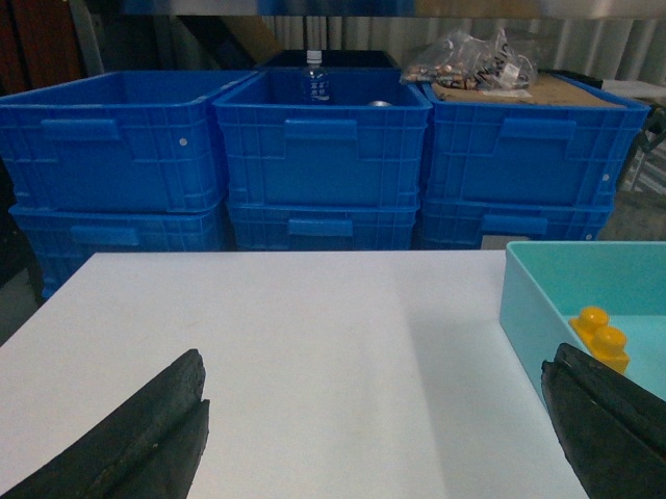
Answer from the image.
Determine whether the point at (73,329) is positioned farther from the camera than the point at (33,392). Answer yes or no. yes
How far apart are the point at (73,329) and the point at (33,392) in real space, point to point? 9.6 cm
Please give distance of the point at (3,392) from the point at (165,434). 45.2 cm
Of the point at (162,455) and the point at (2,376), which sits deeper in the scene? the point at (2,376)
